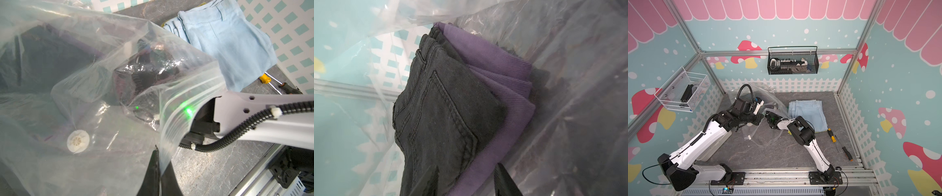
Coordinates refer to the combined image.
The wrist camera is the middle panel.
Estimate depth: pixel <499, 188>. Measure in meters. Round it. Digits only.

0.08

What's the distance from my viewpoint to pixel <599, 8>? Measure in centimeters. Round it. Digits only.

9

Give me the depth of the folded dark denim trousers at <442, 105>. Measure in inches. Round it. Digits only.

6

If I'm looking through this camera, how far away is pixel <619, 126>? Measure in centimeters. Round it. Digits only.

8

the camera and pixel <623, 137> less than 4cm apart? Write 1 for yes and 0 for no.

0

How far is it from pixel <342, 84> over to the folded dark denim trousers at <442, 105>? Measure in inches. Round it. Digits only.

20

